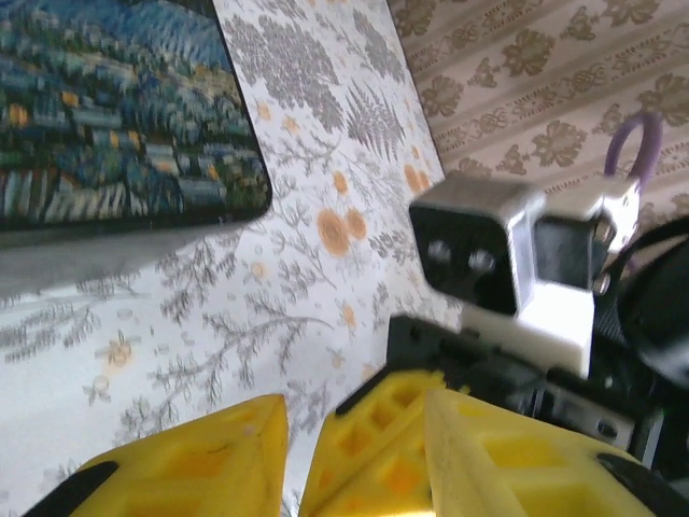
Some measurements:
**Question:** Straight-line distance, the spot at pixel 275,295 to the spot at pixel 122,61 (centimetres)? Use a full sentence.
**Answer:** Taking depth into account, the spot at pixel 275,295 and the spot at pixel 122,61 are 16.9 cm apart.

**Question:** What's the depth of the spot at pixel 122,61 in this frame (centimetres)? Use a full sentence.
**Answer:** The camera sees the spot at pixel 122,61 at a depth of 11.4 cm.

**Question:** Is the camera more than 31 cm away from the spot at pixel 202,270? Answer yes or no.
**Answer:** No

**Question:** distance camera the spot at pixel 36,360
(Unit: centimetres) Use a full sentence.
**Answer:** The estimated depth of the spot at pixel 36,360 from the camera is 15.1 cm.

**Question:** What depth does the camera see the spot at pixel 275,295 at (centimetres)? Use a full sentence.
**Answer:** The distance from the camera to the spot at pixel 275,295 is 26.3 cm.

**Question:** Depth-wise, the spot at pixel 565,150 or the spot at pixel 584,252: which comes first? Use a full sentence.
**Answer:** Of the spot at pixel 565,150 and the spot at pixel 584,252, the shallower in depth is the spot at pixel 584,252.

